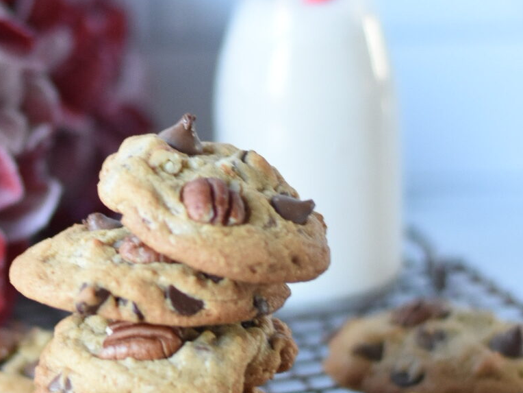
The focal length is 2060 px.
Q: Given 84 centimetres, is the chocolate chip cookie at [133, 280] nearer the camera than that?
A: yes
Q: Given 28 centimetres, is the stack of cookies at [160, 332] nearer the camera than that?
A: no
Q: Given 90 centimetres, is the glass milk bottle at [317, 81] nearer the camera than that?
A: yes
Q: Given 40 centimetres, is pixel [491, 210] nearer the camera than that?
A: no
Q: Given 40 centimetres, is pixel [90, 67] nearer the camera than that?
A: no
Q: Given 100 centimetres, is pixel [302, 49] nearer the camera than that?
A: yes
